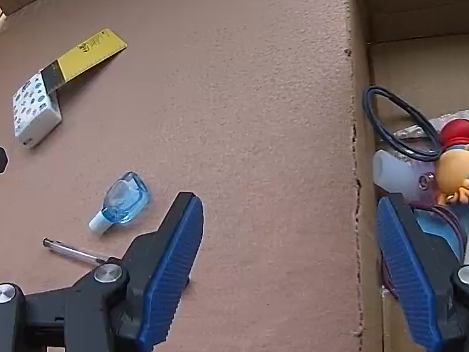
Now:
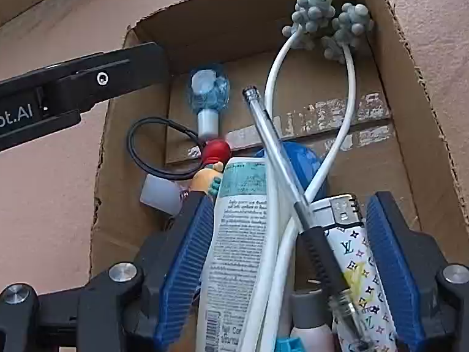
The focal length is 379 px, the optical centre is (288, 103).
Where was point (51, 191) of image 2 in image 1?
[195, 164]
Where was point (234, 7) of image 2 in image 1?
out of view
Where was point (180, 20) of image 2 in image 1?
out of view
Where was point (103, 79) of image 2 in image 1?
moved
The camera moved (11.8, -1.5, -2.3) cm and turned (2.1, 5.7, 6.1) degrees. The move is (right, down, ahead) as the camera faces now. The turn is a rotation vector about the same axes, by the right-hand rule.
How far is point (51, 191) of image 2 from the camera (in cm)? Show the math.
In image 1: (195, 164)
Lens distortion: too large to triangulate
Depth by eye ≈ 27.2 cm
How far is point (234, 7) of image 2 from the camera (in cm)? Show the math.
In image 1: out of view, so can't triangulate
Depth by eye ≈ 24.9 cm
